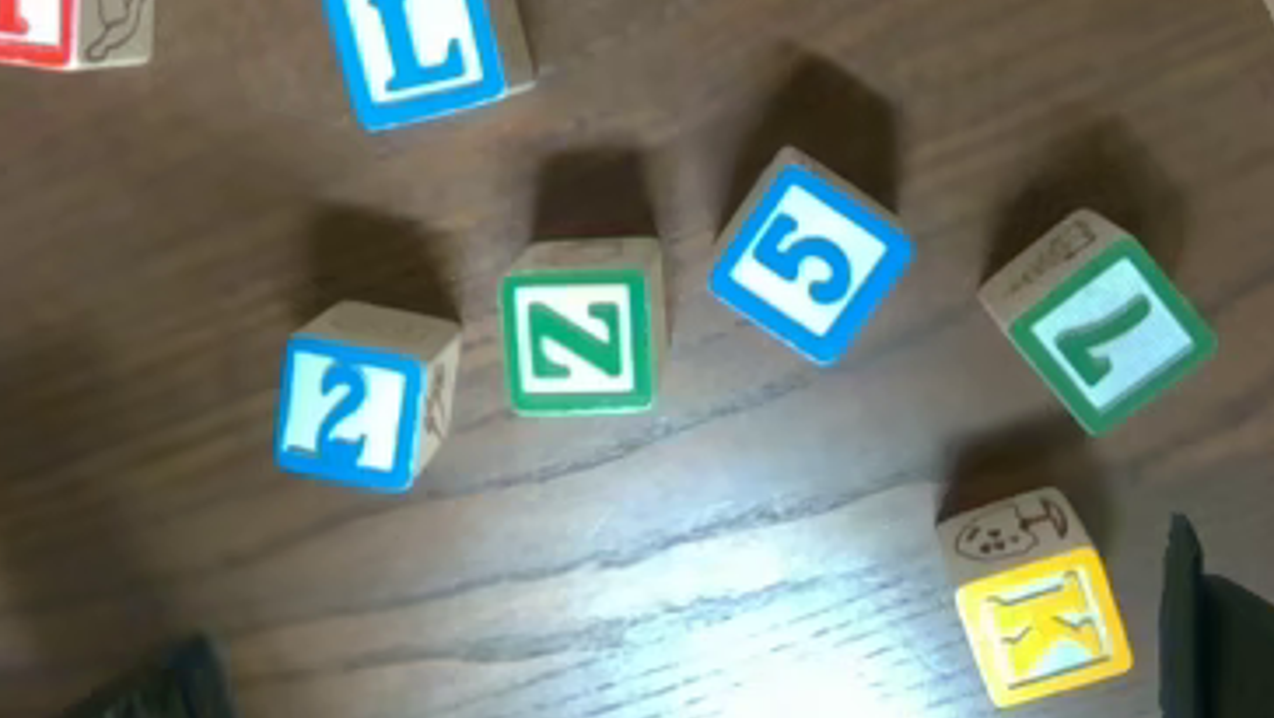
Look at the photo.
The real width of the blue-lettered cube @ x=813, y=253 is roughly 0.032 metres.
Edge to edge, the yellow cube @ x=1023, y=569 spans 0.030 metres.
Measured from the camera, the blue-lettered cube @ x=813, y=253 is 0.219 metres away.
